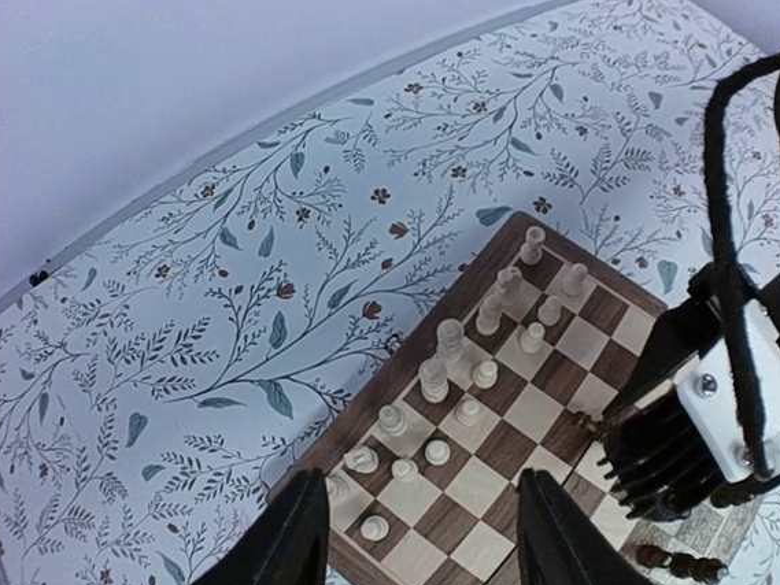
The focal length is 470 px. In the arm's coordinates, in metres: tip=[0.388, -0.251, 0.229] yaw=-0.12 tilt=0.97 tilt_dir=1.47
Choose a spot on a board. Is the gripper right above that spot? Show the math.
Board: pixel (450, 539)
Going straight down, the gripper lands at: (434, 497)
Offset right in the picture ≈ 0.009 m
Offset up in the picture ≈ -0.027 m
Picture right, in the arm's axes = (cos(yaw), sin(yaw)) = (cos(-0.12), sin(-0.12)) = (0.993, -0.120)
Picture up, in the arm's axes = (-sin(yaw), cos(yaw)) = (0.120, 0.993)
Move = offset right × picture right + offset up × picture up = 0.009 × (0.993, -0.120) + (-0.027) × (0.120, 0.993) = (0.006, -0.028) m
Target = tip + move = (0.388, -0.251) + (0.006, -0.028) = (0.394, -0.279) m
Distance to move = √(0.006² + (-0.028)²) = 0.029 m
Lined up (within 0.02 m)? 0.029 ≥ 0.02, so no
